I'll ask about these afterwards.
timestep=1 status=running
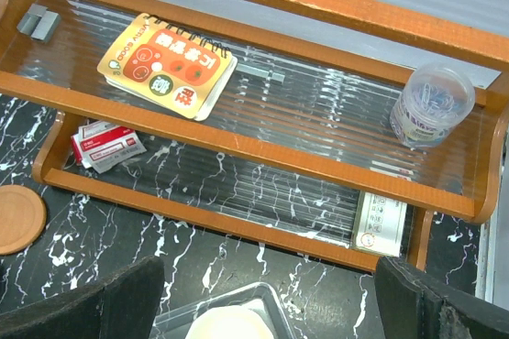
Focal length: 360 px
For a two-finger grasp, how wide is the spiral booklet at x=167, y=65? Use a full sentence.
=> A gripper closing on the spiral booklet at x=167, y=65 needs an opening of about 112 millimetres.
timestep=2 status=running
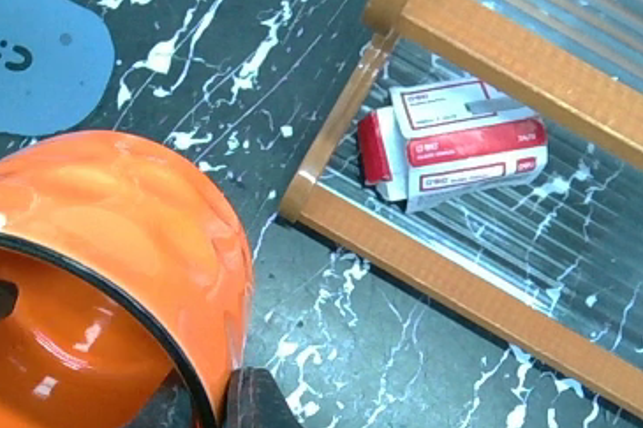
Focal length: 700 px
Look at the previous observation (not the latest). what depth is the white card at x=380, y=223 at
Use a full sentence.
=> The white card at x=380, y=223 lies at roughly 443 millimetres from the camera.
